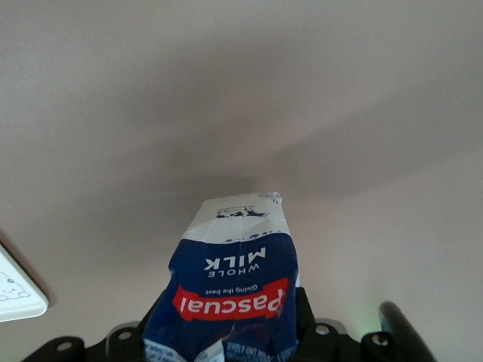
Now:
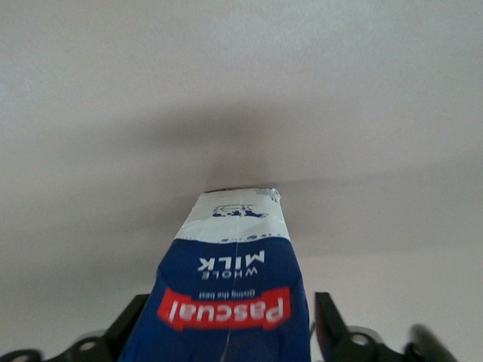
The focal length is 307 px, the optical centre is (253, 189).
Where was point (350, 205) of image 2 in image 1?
[408, 142]
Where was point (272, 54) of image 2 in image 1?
[332, 29]
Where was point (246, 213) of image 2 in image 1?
moved
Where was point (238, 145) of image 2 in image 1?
[310, 110]
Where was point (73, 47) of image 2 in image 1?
[170, 57]
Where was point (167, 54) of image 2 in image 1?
[245, 47]
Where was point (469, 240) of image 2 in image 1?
out of view
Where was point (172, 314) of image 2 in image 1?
moved
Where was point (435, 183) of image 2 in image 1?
out of view
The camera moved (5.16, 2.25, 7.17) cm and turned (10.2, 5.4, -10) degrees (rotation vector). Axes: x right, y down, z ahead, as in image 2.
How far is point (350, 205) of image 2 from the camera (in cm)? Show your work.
In image 1: (408, 142)
Lens distortion: small
With the camera's turn undone = (408, 142) rotated by (-10.2, -5.4, 10) degrees = (374, 221)
Parallax in x = 374 - 350 = 24 px
Pixels from centre = 374 - 253 = 121 px
Depth = (focal length × move right - pixels from centre × move ahead) / parallax = (307 × 5.16 - 121 × 7.17) / 24 = (1584.12 - 867.57) / 24 = 716.55 / 24 = 29.9 cm
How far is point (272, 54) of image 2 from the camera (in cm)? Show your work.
In image 1: (332, 29)
Lens distortion: small
With the camera's turn undone = (332, 29) rotated by (-10.2, -5.4, 10) degrees = (317, 108)
Parallax in y = 108 - 54 = 54 px
Pixels from centre = 108 - 189 = -81 px
Depth = (focal length × move down - pixels from centre × move ahead) / parallax = (307 × 2.25 - (-81) × 7.17) / 54 = (690.75 - (-580.77)) / 54 = 1271.52 / 54 = 23.5 cm
